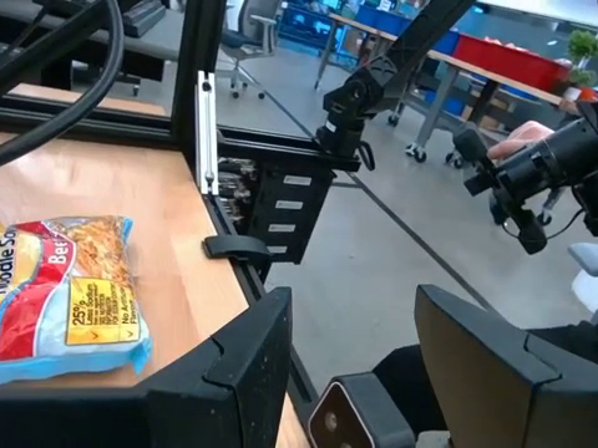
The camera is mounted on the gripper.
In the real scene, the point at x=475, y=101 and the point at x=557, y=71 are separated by 2.9 feet, point to point.
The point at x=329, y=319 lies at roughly 5.2 feet from the camera.
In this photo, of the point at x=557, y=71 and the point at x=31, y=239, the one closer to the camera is the point at x=31, y=239.
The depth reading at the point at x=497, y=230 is 9.6 feet.
